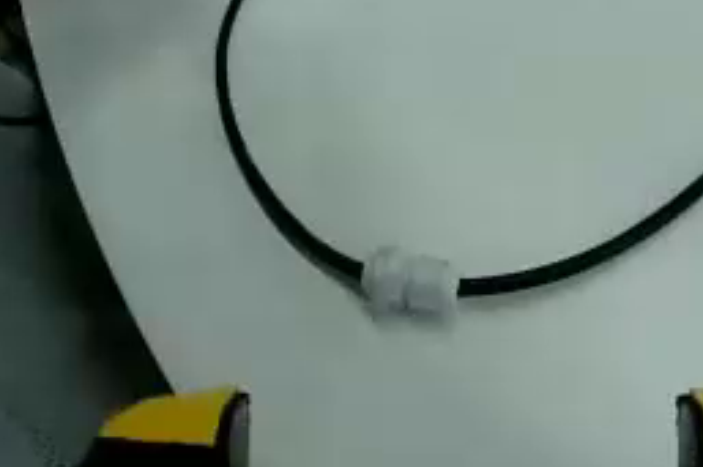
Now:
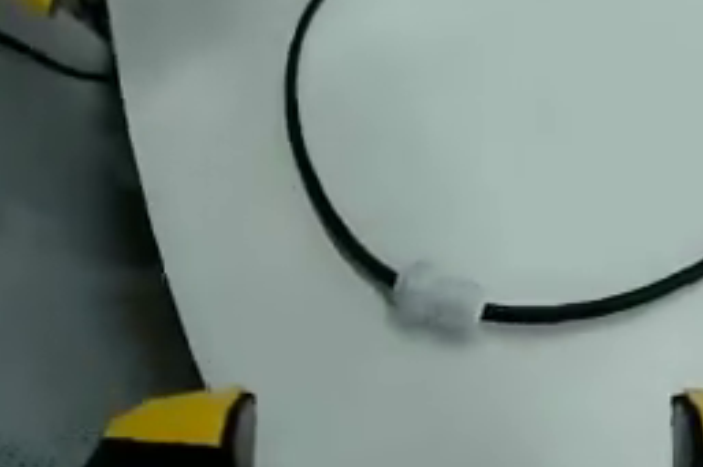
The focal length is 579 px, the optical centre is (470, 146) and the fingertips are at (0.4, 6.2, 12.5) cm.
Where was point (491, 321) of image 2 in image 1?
[467, 295]
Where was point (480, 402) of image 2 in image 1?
[466, 383]
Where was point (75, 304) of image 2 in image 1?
[26, 355]
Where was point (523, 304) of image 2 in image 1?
[496, 274]
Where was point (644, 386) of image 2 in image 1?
[623, 342]
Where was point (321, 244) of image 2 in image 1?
[281, 247]
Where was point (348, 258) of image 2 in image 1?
[310, 256]
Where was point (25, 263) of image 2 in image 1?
out of view
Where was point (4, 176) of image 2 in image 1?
out of view
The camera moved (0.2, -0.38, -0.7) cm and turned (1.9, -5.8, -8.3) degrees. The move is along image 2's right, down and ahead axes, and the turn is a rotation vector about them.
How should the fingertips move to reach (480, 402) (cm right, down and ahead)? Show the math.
Same point in image 1: (466, 383)
Lens distortion: too large to triangulate
Estimated depth ≈ 18.6 cm
Right of the camera ≈ 0.3 cm
Down from the camera ≈ 8.9 cm
From the fingertips = (right, down, depth) - fingertips = (0.3, 8.9, 18.6) - (0.4, 6.2, 12.5) = (-0.1, 2.7, 6.1) cm
Would the fingertips close on that exact spot? no
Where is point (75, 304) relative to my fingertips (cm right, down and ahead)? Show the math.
Same point in image 1: (26, 355)
Lens distortion: too large to triangulate
Estimated depth ≈ 20.0 cm
Right of the camera ≈ -17.1 cm
Down from the camera ≈ 6.8 cm
From the fingertips = (right, down, depth) - fingertips = (-17.1, 6.8, 20.0) - (0.4, 6.2, 12.5) = (-17.5, 0.6, 7.5) cm
Would the fingertips close on that exact spot? no
